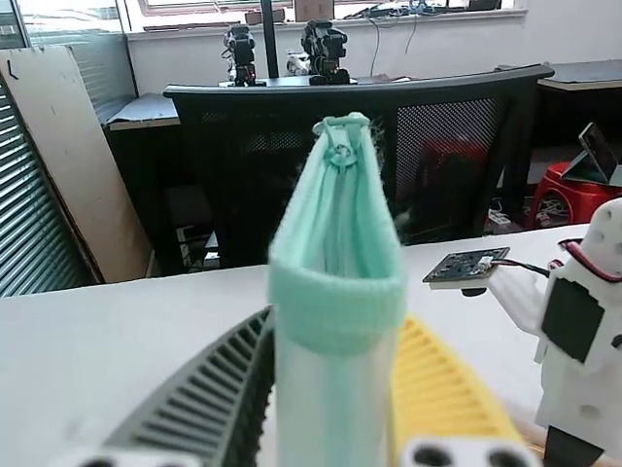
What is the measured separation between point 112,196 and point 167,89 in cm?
73.4

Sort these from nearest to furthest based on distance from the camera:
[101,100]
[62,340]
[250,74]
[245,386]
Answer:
1. [245,386]
2. [62,340]
3. [250,74]
4. [101,100]

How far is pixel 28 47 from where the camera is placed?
91.6cm

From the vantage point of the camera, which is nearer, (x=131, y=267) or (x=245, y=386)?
(x=245, y=386)

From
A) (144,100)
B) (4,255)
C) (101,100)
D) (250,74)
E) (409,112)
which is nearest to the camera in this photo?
(409,112)

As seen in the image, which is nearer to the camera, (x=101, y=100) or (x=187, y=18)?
(x=101, y=100)

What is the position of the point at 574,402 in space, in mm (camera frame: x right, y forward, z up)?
(132, 220, -84)

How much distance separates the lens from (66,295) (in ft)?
1.51

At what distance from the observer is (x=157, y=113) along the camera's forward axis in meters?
1.37

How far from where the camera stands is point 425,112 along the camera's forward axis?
52.2 centimetres

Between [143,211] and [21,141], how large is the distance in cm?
52.8

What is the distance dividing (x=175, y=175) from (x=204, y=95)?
1096 mm

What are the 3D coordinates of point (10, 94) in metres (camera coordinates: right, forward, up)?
(-0.546, 0.794, 0.253)

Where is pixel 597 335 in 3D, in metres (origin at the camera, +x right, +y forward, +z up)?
(0.131, 0.201, -0.046)

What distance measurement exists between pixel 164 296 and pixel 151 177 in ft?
3.73

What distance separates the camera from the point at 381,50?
1862 mm

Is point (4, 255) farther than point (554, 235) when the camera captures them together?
Yes

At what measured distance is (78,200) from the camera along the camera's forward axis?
3.091ft

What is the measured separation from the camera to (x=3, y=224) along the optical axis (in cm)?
76.3

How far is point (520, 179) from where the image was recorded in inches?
81.75

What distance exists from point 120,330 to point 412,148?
398mm

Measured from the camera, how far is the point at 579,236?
51.3 cm

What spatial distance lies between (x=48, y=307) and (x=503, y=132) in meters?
0.58
